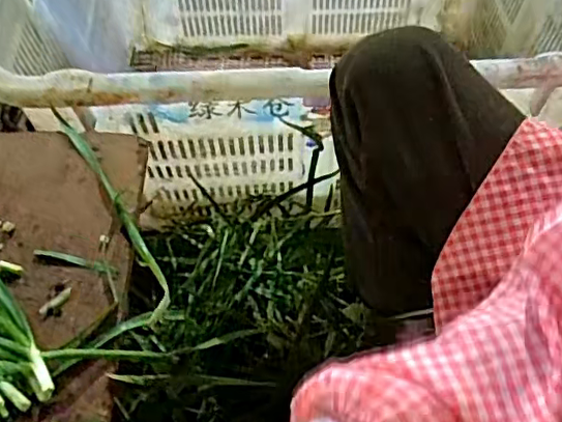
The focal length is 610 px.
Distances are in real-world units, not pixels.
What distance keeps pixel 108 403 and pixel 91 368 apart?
0.089 ft

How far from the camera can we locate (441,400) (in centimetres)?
33.1

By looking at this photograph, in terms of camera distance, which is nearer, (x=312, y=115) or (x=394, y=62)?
(x=394, y=62)

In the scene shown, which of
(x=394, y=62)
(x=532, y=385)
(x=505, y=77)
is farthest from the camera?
(x=505, y=77)

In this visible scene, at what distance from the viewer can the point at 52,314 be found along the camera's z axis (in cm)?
46.9

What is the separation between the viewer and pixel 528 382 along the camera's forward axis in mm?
335

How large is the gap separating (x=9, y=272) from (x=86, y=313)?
0.232 feet

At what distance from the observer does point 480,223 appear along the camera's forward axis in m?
0.443

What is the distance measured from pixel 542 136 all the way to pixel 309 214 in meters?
0.381

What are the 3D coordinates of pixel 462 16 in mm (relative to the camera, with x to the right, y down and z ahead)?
(310, -332, 1018)

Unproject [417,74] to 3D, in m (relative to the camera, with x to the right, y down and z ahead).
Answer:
(0.107, -0.107, 0.469)

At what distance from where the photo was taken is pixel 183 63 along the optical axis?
41.76 inches

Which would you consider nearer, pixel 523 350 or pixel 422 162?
pixel 523 350

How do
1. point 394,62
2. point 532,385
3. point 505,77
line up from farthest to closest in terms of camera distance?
point 505,77 > point 394,62 > point 532,385

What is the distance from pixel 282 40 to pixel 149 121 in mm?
510

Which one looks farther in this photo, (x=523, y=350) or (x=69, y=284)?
(x=69, y=284)

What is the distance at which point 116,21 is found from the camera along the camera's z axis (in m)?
0.974

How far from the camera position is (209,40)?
1.058 m

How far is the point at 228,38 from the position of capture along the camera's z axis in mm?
1055

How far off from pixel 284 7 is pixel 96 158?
586mm

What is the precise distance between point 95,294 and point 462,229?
28.2 cm

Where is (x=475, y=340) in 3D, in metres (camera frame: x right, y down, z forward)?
(0.115, 0.076, 0.351)

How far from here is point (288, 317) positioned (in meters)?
0.669
